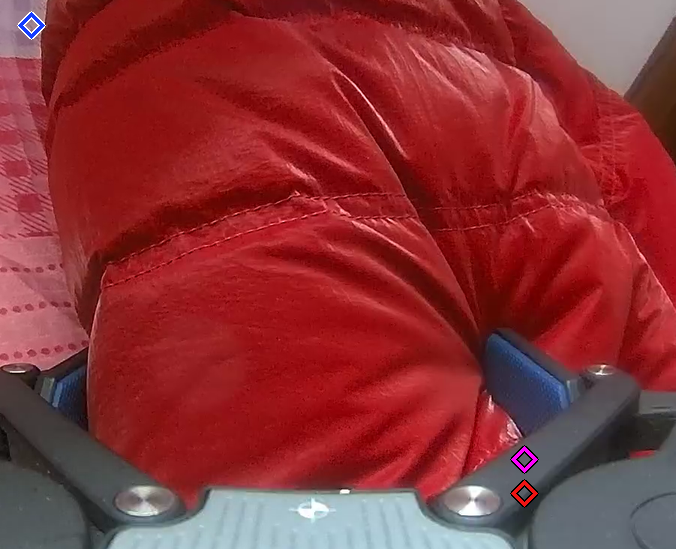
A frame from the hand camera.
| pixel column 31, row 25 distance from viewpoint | 32 cm |
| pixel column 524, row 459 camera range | 7 cm |
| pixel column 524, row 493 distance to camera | 7 cm |
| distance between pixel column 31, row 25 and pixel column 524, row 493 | 39 cm |
